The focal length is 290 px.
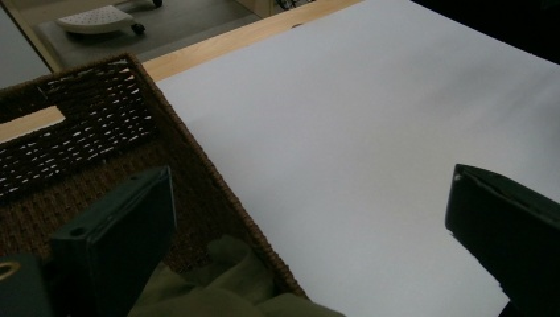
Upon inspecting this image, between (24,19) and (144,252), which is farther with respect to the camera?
(24,19)

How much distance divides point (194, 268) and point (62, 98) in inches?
8.38

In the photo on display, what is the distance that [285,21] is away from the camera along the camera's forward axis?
23.69 inches

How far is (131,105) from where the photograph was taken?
329 millimetres

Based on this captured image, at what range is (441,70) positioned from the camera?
0.479 meters

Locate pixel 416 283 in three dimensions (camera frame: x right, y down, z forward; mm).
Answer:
(130, 119, 271)

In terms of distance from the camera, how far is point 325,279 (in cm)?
27.2

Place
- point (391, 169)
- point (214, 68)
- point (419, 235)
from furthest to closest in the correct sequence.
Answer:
point (214, 68), point (391, 169), point (419, 235)

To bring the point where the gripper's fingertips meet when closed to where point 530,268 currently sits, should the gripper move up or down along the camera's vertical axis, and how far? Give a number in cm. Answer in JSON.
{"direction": "down", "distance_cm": 1.7}

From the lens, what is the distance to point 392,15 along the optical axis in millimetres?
594

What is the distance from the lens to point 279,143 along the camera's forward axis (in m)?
0.377

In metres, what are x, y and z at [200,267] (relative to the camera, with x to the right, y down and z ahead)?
(-0.077, 0.104, 0.273)

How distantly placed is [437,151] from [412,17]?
1.195 feet

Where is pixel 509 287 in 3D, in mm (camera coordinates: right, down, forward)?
(56, 32, 70)

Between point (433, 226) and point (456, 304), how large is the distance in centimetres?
7.7

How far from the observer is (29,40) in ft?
3.640

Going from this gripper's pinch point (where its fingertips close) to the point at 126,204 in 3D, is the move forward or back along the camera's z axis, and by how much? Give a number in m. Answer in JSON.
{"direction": "back", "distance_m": 0.045}

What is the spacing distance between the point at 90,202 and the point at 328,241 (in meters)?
0.259

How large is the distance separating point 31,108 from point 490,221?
1.179 feet

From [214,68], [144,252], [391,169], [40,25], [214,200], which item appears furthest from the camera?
[40,25]

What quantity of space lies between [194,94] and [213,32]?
144.3cm

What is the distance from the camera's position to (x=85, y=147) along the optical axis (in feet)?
1.074

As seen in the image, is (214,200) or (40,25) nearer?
(214,200)

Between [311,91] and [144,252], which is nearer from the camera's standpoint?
[144,252]

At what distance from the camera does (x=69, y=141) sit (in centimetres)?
31.4

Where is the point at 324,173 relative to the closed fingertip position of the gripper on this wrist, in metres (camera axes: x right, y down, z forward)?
(0.044, 0.011, 0.234)

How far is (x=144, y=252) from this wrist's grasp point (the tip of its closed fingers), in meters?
0.062
